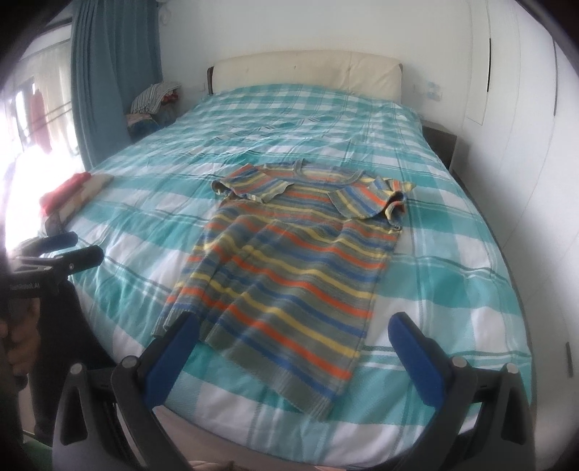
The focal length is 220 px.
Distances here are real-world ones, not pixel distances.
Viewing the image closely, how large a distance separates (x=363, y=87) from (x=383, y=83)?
0.536 feet

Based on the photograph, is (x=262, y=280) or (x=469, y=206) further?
(x=469, y=206)

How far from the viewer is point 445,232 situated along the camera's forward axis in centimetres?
36.0

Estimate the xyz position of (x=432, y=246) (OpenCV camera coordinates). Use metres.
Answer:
(0.248, -0.006, 0.340)

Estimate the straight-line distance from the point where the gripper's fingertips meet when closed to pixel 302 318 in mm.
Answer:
138

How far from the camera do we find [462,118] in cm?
127.8

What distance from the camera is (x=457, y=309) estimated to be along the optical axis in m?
0.251

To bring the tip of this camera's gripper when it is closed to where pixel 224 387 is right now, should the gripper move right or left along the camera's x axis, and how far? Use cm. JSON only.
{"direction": "left", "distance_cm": 7.9}

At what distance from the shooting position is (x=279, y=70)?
1364 millimetres

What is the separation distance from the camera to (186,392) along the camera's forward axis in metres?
0.205

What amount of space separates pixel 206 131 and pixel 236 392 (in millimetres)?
1237

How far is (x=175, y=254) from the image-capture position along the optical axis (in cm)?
35.2

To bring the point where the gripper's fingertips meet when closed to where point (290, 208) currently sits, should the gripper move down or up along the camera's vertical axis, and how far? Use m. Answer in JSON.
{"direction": "up", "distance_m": 0.118}

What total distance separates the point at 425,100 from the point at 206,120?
5.875 ft

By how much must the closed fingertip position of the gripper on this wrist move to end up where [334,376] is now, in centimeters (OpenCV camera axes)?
(4.5, 10.1, 8.2)

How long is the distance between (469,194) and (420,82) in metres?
1.015

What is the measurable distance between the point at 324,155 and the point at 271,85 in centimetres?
132.9

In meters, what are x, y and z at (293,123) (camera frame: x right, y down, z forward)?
(0.005, -0.663, 1.039)

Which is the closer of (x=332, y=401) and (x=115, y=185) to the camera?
(x=332, y=401)

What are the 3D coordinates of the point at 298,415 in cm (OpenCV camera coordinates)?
(0.7, 17.8, 19.1)

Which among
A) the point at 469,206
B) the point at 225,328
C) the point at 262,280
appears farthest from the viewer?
the point at 469,206

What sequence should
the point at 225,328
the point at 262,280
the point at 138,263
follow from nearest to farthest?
the point at 225,328 → the point at 262,280 → the point at 138,263

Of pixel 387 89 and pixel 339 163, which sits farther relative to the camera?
pixel 387 89

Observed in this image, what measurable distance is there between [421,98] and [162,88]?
250.2 cm

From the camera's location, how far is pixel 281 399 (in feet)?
0.665

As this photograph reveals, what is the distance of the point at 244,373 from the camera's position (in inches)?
8.73

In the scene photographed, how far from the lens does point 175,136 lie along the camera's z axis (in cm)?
110.3
